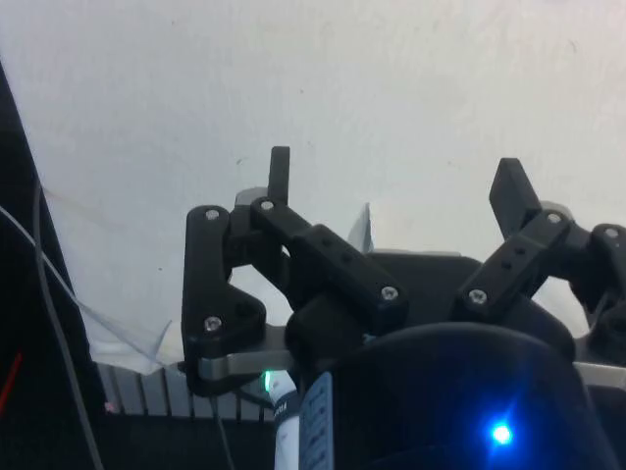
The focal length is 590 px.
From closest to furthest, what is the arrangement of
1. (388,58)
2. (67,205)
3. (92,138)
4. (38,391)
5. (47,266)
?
(388,58)
(92,138)
(67,205)
(47,266)
(38,391)

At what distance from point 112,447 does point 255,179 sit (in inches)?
25.32

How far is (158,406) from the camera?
1.025 meters

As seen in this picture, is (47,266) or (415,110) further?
(47,266)

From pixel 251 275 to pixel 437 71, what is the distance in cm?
35.6

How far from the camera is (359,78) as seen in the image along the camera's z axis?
0.584 meters

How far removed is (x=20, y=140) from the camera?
0.646 m

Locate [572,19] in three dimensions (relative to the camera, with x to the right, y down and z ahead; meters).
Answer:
(0.231, -0.192, 0.538)

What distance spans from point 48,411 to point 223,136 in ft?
2.205

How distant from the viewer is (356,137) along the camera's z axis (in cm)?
63.2

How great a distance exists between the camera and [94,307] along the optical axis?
33.04 inches

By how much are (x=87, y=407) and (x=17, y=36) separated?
682 mm

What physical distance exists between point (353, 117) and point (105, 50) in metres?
0.246

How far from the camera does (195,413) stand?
1.036 m

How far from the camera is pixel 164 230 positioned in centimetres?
73.3

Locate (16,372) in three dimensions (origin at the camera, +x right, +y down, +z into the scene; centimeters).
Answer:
(-49.1, 22.8, 99.5)

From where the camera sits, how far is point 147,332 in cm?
87.7

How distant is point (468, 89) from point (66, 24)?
1.252 ft

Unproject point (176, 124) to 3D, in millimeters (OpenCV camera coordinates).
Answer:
(-142, -115, 625)

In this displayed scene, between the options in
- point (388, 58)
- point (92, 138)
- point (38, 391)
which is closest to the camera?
point (388, 58)

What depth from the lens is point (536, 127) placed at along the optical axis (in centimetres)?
61.8

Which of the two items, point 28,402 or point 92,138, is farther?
point 28,402

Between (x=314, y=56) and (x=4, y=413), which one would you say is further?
(x=4, y=413)
